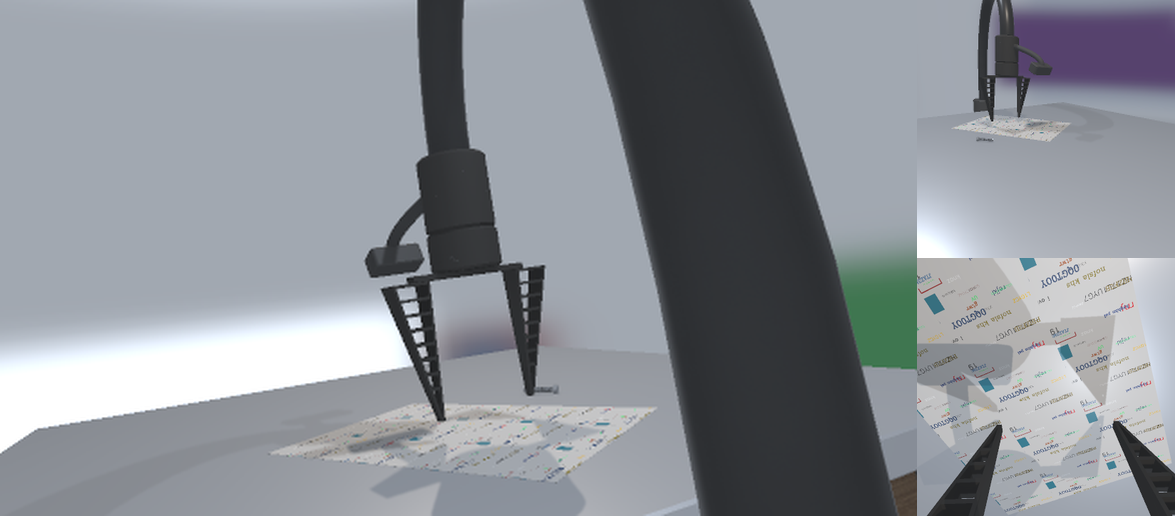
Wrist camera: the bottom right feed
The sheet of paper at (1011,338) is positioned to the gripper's left.
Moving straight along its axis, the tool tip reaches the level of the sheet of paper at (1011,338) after 0.7 in.
